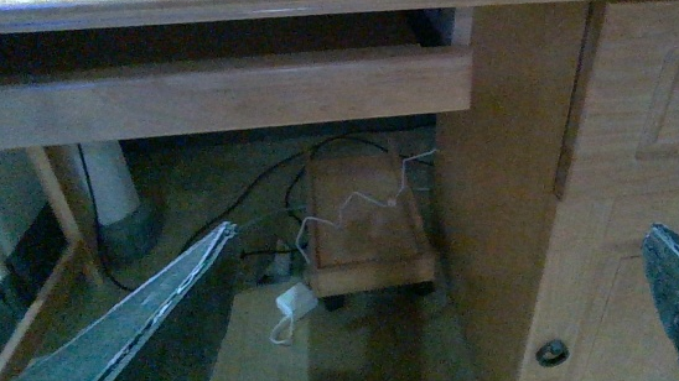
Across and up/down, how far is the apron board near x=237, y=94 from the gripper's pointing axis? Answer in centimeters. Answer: To line the gripper up with the apron board near x=237, y=94 in its own frame, it should move 11.4 centimeters to the left and 7.2 centimeters down.
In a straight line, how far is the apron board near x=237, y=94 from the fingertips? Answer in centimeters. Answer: The fingertips are 25.7 centimeters from the apron board near x=237, y=94.
